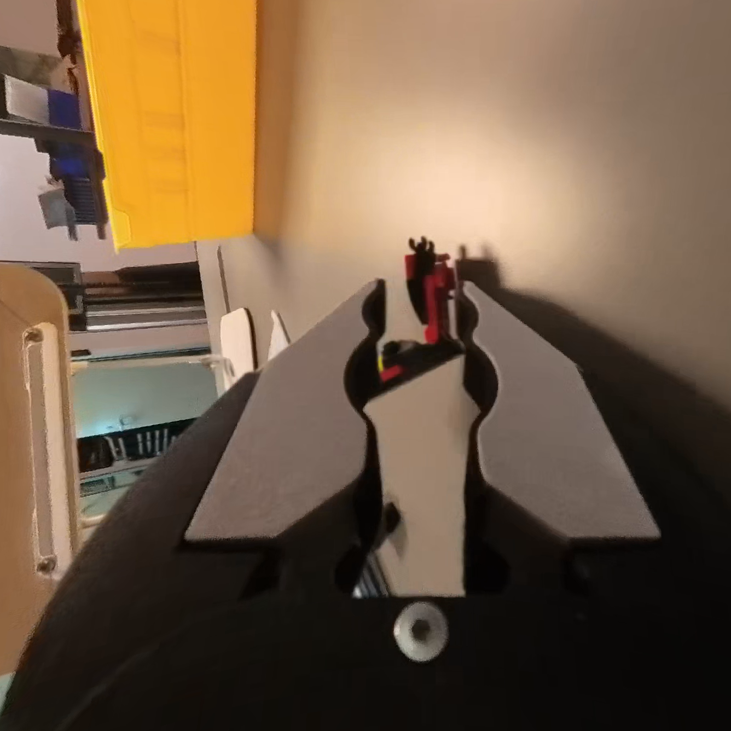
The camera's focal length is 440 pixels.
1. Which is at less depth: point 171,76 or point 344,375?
point 344,375
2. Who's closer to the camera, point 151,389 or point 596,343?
point 596,343
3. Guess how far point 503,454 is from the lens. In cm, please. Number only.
7.5
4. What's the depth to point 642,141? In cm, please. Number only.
8.7
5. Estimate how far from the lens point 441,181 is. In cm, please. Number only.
15.3
